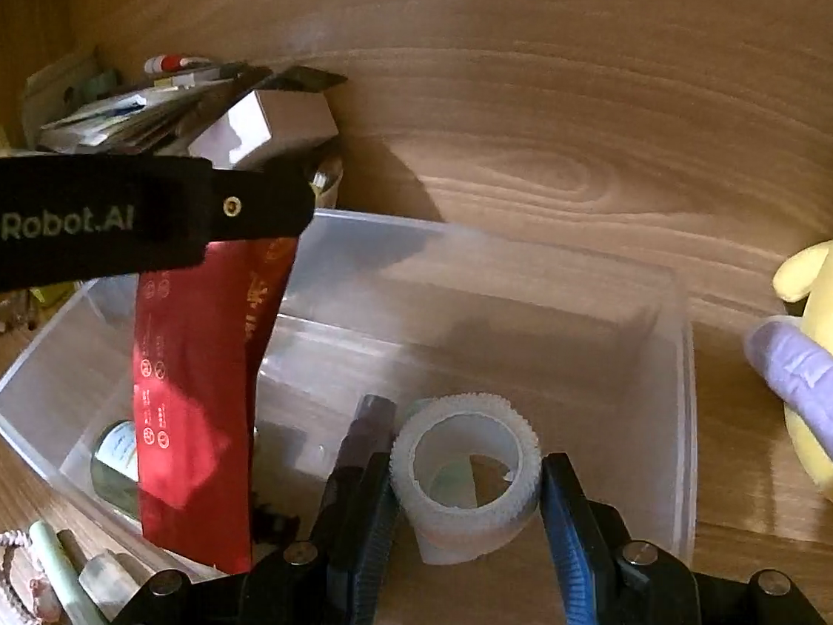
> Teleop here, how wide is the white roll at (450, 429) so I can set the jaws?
38 mm
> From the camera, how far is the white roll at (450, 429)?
123 mm
